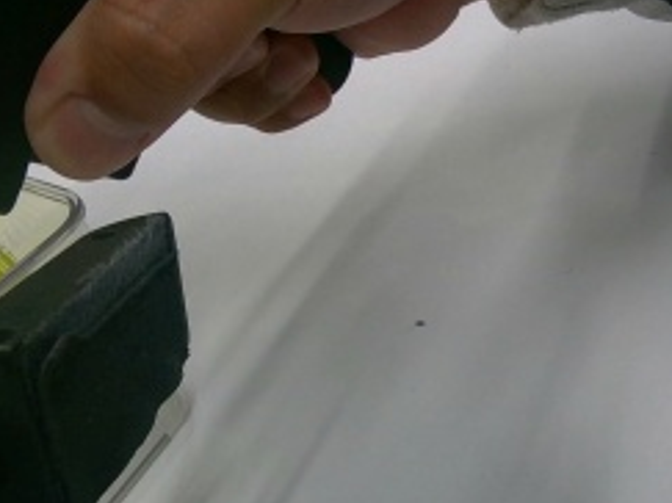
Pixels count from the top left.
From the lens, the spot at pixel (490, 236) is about 217 millimetres away.
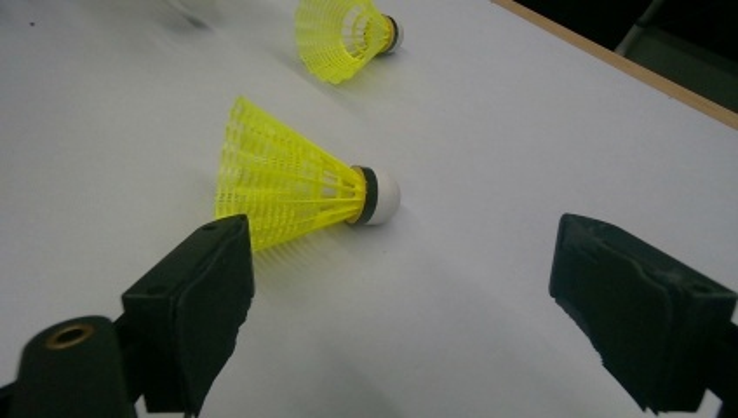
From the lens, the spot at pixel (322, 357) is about 142 millimetres away.
